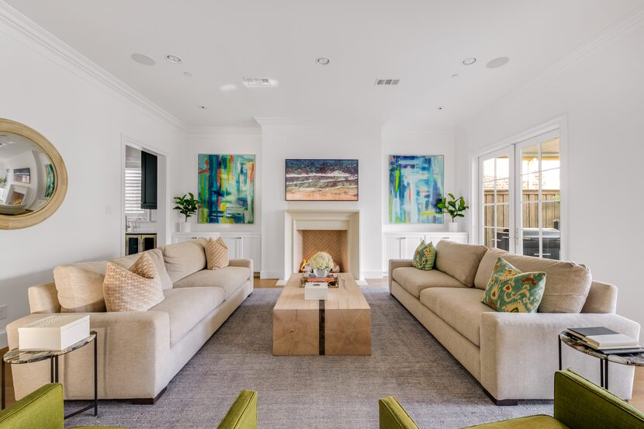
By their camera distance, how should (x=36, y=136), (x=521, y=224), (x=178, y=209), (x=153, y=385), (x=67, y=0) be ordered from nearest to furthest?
1. (x=153, y=385)
2. (x=67, y=0)
3. (x=36, y=136)
4. (x=521, y=224)
5. (x=178, y=209)

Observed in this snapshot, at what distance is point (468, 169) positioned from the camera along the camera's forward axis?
17.7 ft

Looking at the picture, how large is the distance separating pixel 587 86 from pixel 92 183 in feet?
18.3

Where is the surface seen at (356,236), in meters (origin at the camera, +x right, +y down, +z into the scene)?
(0.61, 0.40, 5.10)

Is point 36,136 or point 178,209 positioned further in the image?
point 178,209

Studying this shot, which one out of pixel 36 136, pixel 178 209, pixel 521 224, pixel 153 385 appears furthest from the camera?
pixel 178 209

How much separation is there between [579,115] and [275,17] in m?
3.28

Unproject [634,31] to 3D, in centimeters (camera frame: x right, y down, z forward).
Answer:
(271, -159, 251)

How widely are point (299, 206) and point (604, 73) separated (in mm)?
4167

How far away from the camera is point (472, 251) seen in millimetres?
3164

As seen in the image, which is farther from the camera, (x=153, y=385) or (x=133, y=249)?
(x=133, y=249)

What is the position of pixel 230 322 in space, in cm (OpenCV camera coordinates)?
(-97, 115, 308)

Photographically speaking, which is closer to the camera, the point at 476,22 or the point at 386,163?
the point at 476,22

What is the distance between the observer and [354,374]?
2076 mm

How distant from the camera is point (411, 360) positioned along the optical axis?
2.28 m

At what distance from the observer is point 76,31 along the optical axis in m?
2.70

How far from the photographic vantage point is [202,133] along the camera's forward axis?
5.76 meters

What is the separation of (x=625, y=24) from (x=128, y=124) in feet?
18.6

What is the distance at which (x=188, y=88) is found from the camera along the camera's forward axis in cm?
392

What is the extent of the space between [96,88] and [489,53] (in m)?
4.52

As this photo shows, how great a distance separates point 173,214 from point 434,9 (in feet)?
16.9

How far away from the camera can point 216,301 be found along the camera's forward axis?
110 inches

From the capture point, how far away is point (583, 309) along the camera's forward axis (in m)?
1.95
